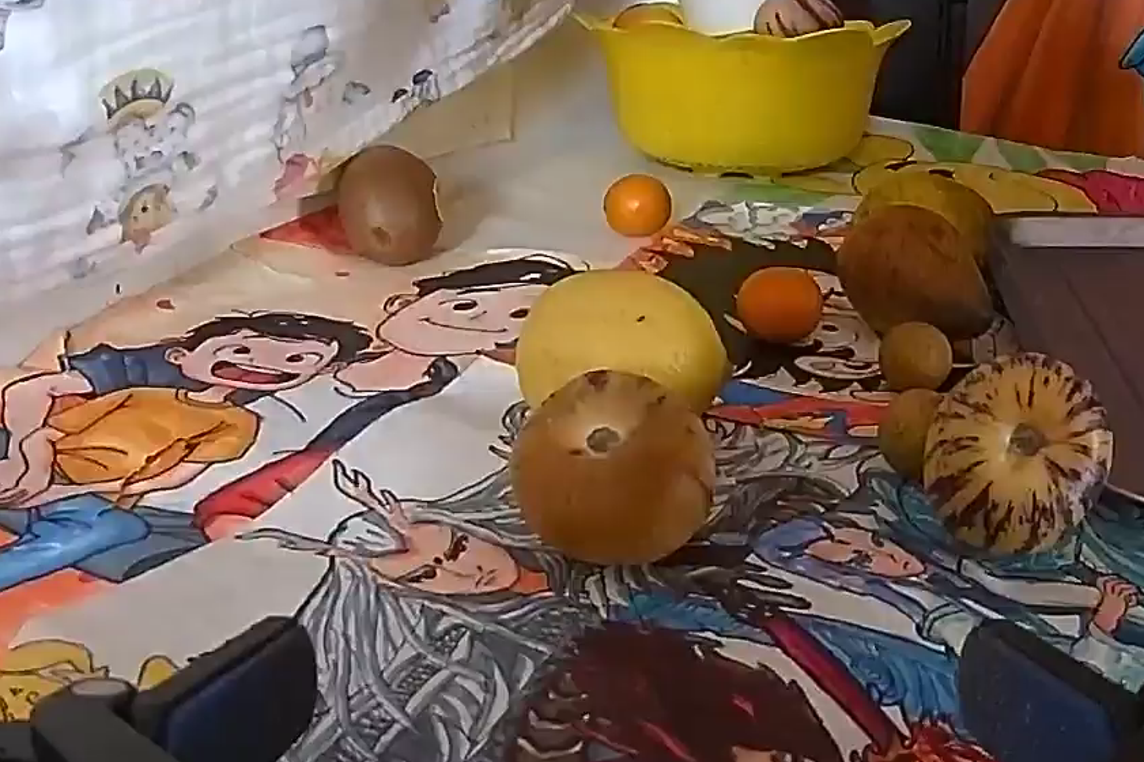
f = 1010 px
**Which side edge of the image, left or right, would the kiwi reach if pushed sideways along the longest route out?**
right

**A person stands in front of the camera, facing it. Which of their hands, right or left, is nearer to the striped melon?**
left

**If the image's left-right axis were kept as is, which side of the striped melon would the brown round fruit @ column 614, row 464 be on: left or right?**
left

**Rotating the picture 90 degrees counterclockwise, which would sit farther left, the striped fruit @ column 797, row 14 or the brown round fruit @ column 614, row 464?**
the striped fruit

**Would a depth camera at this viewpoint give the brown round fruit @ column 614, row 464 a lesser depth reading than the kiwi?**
yes

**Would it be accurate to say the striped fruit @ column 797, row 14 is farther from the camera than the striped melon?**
yes

